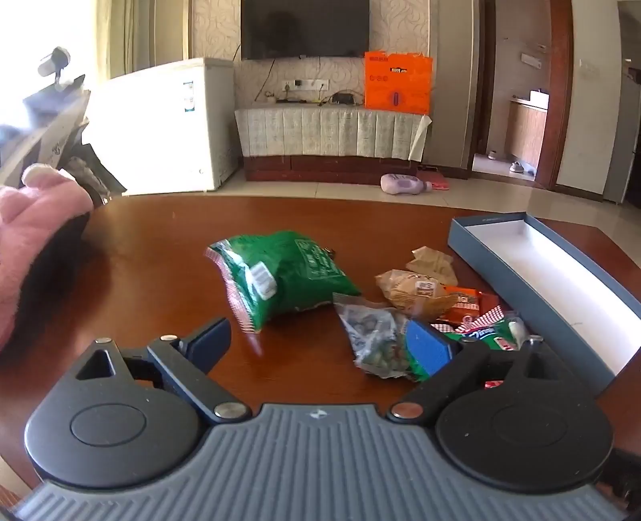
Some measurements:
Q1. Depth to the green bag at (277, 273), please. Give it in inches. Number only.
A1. 10.3

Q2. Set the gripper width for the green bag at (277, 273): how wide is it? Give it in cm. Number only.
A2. 10.7

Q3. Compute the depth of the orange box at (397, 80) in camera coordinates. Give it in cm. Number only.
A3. 160.0

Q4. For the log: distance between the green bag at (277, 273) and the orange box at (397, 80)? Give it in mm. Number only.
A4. 1785

